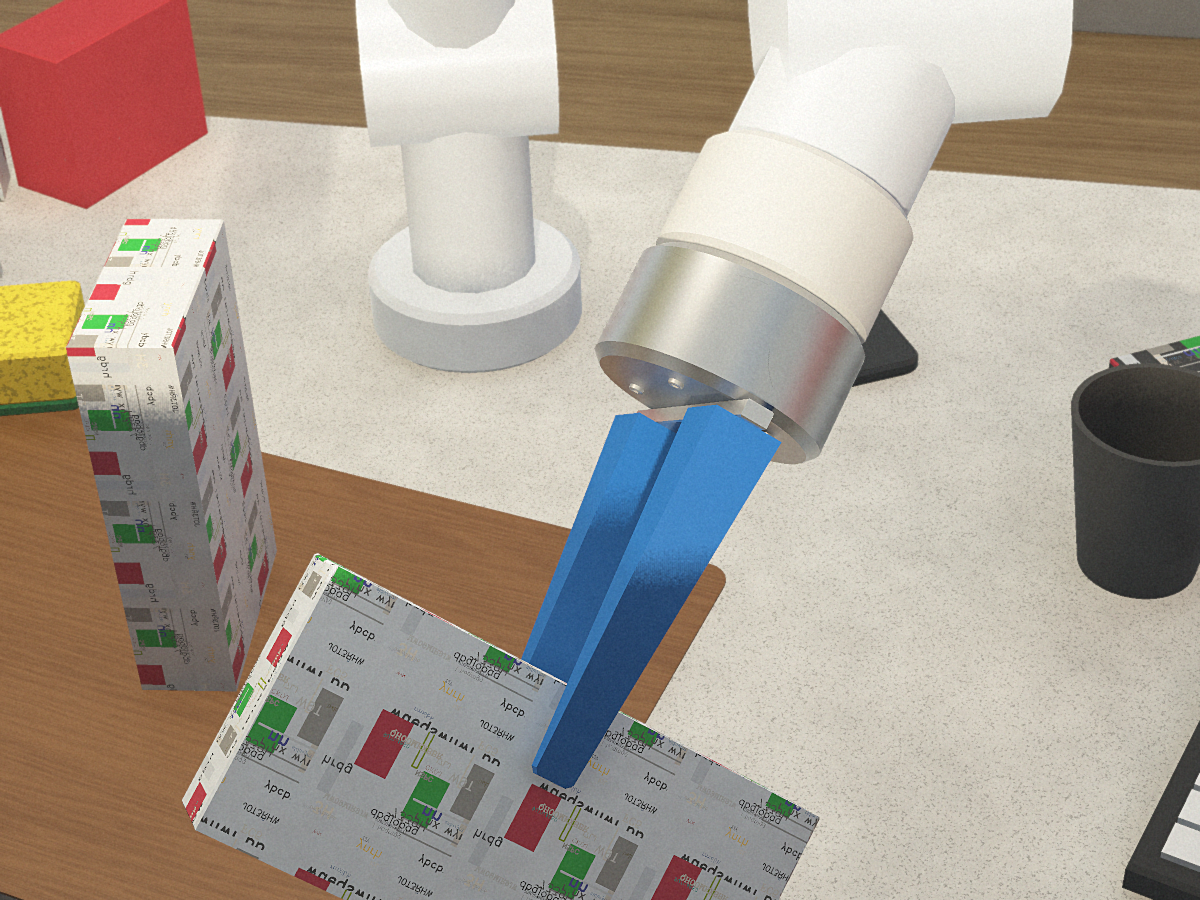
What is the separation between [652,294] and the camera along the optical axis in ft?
2.045

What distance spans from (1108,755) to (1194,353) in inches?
9.08

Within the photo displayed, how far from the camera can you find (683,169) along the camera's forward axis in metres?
1.182

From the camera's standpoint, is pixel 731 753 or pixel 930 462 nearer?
pixel 731 753

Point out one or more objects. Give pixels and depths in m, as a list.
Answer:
- box (445,781): 0.597 m

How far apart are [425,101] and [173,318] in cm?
23.1

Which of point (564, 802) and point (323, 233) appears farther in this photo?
point (323, 233)

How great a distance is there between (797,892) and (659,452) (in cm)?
19.1

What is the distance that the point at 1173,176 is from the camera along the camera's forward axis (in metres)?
3.032

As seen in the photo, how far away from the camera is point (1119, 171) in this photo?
304.8 cm

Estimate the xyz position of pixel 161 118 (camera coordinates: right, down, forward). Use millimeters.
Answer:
(-254, -192, 1194)

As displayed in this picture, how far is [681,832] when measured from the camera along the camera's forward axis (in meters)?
0.619

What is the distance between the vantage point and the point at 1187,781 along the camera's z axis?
0.771 metres

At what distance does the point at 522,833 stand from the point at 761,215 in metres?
0.197

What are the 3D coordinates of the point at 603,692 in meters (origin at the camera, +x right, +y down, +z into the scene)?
(0.001, 0.071, 0.600)

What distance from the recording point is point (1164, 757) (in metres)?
0.800

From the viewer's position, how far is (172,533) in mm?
793
